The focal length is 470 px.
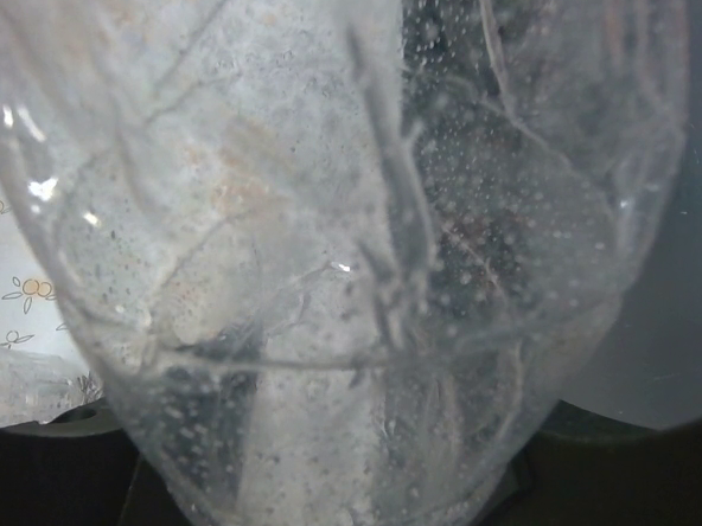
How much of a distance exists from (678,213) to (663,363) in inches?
5.70

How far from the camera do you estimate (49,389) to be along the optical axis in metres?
0.270

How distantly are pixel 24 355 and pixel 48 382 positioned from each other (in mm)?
22

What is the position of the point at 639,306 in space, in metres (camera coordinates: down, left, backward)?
(0.037, -0.244, -0.393)

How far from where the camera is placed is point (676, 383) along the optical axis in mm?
382

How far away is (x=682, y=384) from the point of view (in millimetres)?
383

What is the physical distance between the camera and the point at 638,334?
38.5cm

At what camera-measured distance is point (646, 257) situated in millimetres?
408

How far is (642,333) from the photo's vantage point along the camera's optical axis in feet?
1.268

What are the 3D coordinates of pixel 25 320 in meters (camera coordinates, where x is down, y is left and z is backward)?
(0.035, 0.200, -0.277)

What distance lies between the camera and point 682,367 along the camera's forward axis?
388 millimetres

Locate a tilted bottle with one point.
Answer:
(327, 283)

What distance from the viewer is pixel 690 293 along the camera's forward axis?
16.21 inches
